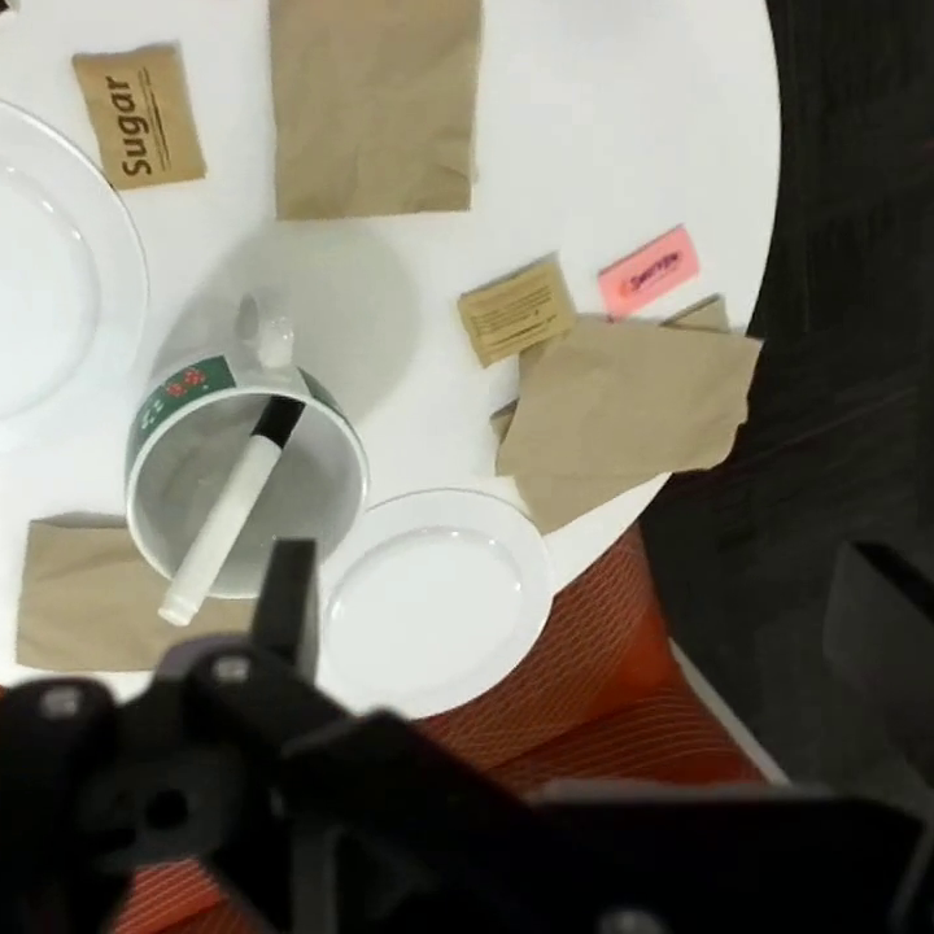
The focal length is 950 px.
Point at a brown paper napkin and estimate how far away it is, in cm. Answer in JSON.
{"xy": [370, 56], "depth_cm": 46.9}
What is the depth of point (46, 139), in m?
0.449
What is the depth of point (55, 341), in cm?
49.3
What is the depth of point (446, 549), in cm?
62.9
